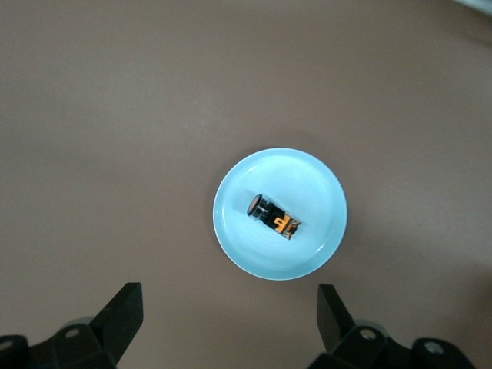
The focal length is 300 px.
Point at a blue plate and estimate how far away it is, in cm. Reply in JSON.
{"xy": [289, 176], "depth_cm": 42.0}
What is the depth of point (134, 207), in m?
0.438
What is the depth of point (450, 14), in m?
0.408
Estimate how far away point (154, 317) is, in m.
0.448
